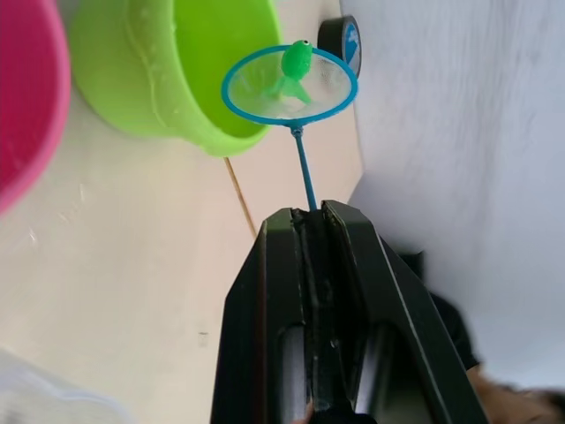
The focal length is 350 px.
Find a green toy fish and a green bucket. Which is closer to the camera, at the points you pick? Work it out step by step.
Green toy fish: pixel (297, 57), depth ≈ 19.4 cm
Green bucket: pixel (152, 59), depth ≈ 16.3 cm
Compare the depths: 16.3 < 19.4
Closer to the camera: green bucket
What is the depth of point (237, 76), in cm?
18.9
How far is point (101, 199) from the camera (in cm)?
23.5
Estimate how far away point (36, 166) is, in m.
0.122
